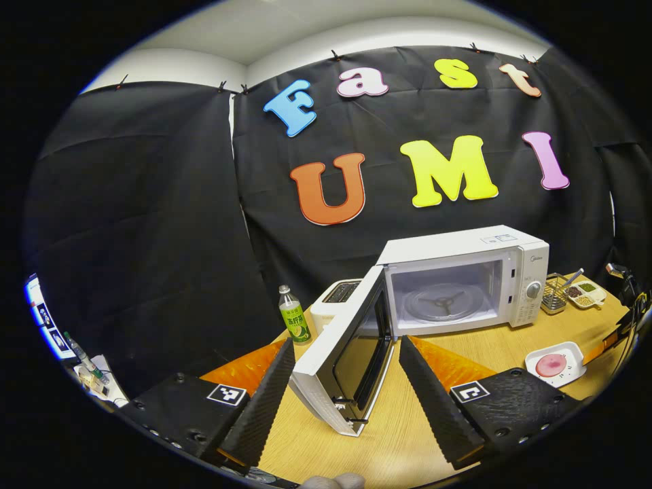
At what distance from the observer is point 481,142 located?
22.83 inches

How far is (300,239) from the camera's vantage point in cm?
84.4

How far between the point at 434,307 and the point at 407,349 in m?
0.46

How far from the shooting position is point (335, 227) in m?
0.81

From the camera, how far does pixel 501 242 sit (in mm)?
373

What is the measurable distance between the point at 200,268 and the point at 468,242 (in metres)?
0.87

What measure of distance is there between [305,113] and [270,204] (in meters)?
0.47

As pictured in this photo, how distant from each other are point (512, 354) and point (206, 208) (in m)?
1.06

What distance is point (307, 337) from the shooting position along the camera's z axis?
552mm

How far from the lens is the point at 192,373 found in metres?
0.63

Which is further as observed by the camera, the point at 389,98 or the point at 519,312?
the point at 389,98

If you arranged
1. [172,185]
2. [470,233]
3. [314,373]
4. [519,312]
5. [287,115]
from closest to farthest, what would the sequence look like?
[314,373] → [519,312] → [470,233] → [172,185] → [287,115]

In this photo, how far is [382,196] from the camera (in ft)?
2.49

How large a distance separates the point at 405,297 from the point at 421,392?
559 millimetres

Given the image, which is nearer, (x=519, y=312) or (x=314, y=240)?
(x=519, y=312)

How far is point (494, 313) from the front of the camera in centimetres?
39.0

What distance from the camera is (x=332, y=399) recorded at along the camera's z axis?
175 mm

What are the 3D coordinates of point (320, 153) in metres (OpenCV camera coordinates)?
(-0.029, -0.409, 0.791)

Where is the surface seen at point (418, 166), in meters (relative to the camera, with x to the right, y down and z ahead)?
(0.329, -0.331, 0.696)

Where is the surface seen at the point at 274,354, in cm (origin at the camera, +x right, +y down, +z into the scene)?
(-3.5, 7.9, 12.0)

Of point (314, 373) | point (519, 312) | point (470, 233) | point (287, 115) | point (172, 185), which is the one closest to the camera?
point (314, 373)

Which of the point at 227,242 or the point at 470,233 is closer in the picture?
the point at 470,233

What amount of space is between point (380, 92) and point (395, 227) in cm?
65.0
